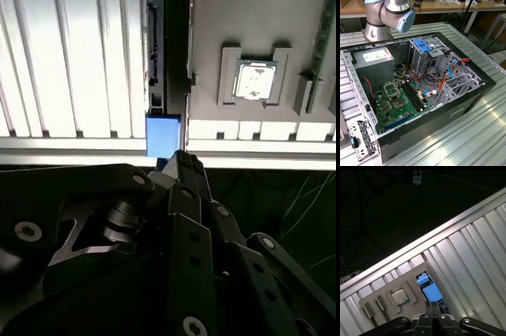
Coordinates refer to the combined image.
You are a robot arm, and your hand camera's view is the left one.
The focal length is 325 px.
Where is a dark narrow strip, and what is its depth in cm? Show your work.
Pixel: (175, 66)
Endpoints: (164, 63), (187, 63)
Size in the image = 187 − 164 = 23 px
Physical size ≈ 1.2 cm
Distance from the camera = focal length × physical size ÷ size in the image = 325 × 1.2 ÷ 23 = 17.0 cm
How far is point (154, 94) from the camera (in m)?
0.19
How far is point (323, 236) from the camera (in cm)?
151.4
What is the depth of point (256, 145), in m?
0.37
